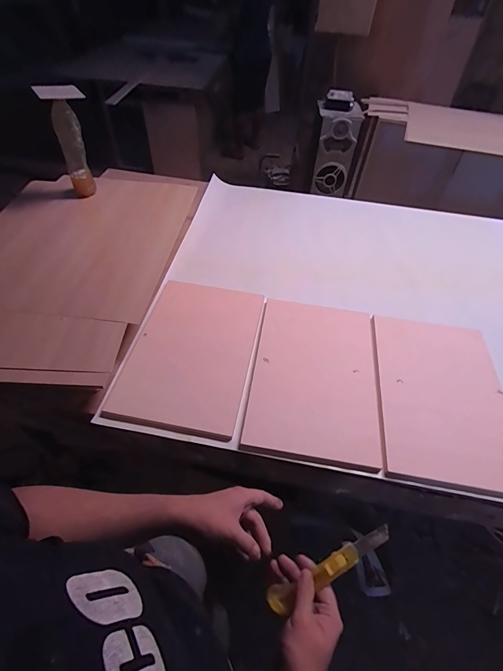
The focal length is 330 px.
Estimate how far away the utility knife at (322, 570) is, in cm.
46.1
